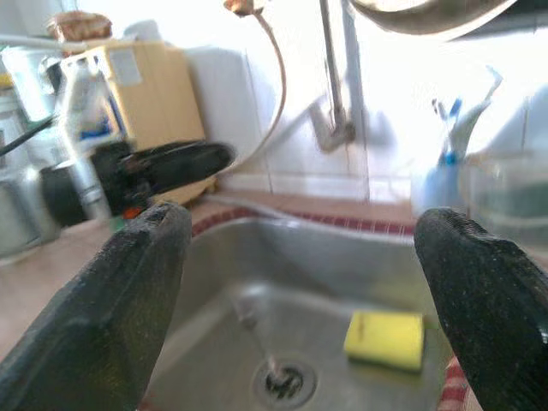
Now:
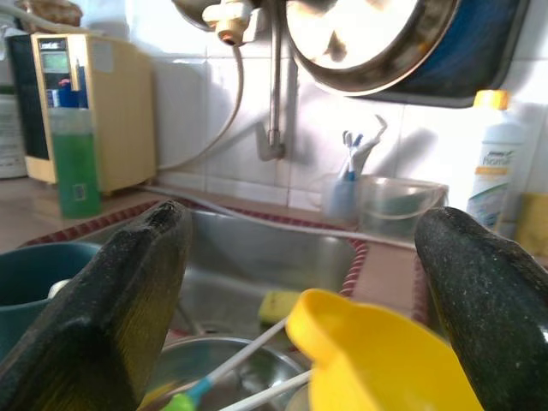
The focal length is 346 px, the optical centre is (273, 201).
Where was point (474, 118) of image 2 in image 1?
out of view
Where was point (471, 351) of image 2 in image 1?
on the gripper
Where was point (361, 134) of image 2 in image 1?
[460, 100]
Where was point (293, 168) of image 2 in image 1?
[369, 152]
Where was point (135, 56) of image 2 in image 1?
[165, 55]
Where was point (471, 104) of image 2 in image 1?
out of view
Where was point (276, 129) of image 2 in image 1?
[338, 107]
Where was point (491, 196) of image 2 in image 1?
out of view
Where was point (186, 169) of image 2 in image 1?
[246, 169]
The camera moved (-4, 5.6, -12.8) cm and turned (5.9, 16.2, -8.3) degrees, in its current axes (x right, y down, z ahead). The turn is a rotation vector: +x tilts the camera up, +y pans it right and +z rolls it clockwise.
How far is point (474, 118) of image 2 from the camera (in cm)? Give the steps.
Match in image 1: out of view, so can't triangulate
Estimated depth: about 45.5 cm
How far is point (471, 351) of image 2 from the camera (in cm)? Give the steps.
Match in image 1: it moves with the camera, so can't triangulate
Estimated depth: about 7.2 cm
